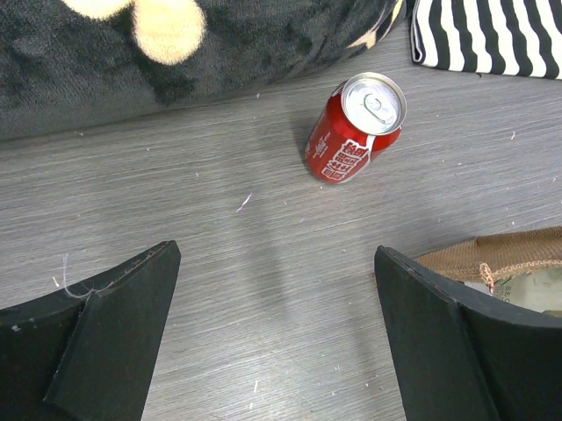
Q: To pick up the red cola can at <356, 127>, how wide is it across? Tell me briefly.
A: 5.9 cm
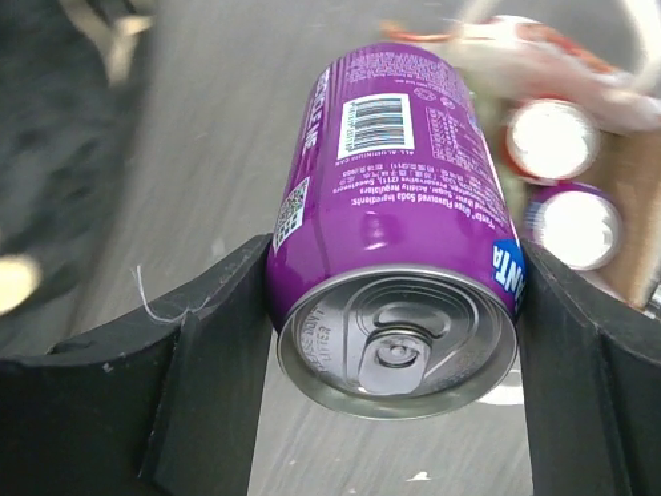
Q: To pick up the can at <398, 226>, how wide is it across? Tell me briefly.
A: 5.9 cm
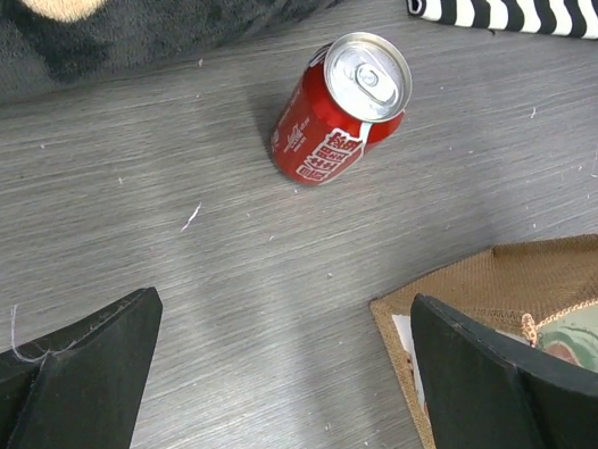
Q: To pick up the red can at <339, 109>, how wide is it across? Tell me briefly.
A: 6.2 cm
